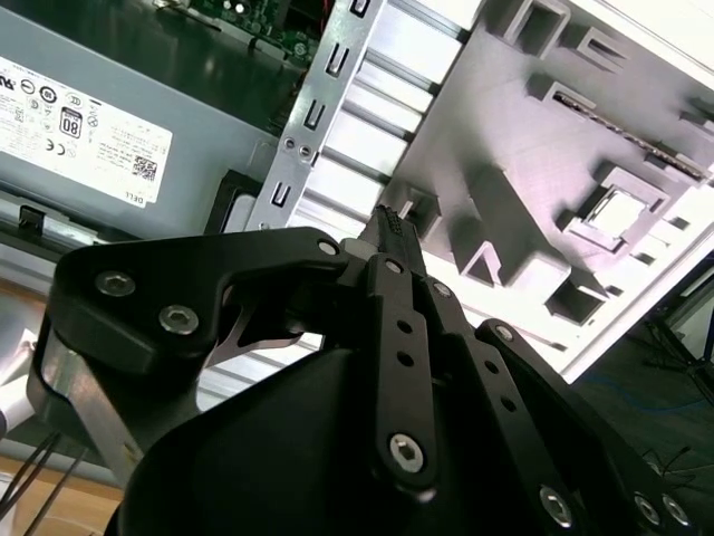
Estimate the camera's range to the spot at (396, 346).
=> 3.5 in
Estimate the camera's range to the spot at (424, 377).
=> 3.3 in
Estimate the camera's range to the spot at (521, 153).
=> 13.6 in
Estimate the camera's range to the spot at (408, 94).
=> 13.0 in
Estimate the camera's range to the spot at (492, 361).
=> 3.9 in
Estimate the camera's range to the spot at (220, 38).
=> 11.8 in
